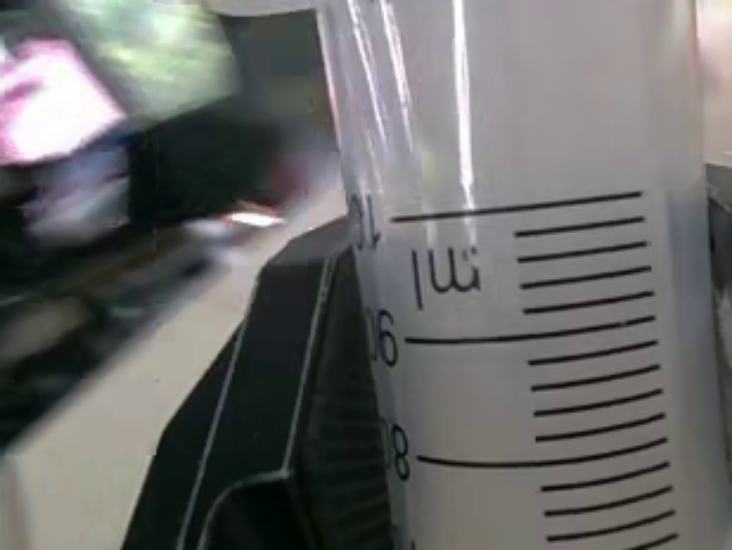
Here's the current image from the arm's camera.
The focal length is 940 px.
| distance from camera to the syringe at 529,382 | 0.08 metres |
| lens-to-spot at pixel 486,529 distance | 0.08 metres |
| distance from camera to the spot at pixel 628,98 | 0.08 metres |
